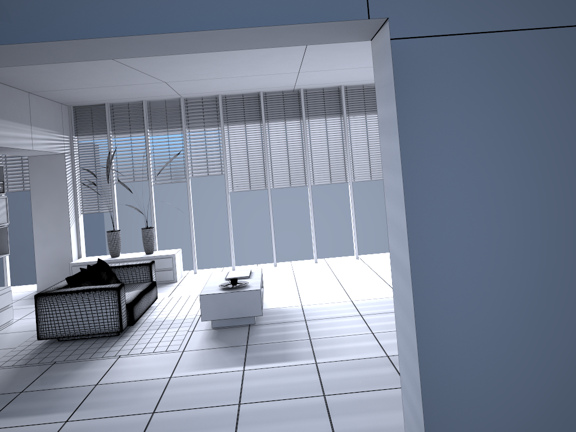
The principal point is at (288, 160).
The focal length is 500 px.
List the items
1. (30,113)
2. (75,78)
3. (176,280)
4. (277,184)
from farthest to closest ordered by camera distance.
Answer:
(277,184) > (176,280) > (30,113) > (75,78)

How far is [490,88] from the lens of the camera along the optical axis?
8.14 feet

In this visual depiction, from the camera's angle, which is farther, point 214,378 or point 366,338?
point 366,338

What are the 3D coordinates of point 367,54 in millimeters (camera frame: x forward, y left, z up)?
(6466, -1038, 1390)

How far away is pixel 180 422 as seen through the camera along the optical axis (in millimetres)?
3312

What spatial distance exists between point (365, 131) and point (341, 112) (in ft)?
1.83

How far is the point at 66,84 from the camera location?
6774mm

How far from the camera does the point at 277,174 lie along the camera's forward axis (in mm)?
8729

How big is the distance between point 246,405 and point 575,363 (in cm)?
211

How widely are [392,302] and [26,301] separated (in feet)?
17.8

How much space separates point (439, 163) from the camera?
246 centimetres

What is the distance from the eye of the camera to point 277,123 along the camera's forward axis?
8.76 m

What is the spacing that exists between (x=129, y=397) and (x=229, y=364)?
2.82 feet

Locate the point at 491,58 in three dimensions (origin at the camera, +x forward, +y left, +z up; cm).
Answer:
(249, -102, 51)

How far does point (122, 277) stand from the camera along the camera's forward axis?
21.6 ft

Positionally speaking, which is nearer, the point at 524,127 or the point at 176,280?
the point at 524,127

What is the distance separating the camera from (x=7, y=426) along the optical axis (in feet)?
11.3

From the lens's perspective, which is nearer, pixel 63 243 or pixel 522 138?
pixel 522 138

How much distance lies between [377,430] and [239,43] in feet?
7.93

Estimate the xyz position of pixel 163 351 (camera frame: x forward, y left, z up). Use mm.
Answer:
(4723, 1181, -1814)

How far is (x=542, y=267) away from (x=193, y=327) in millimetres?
3950

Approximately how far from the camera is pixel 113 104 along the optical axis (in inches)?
345

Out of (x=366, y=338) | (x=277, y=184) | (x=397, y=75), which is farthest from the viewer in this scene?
(x=277, y=184)
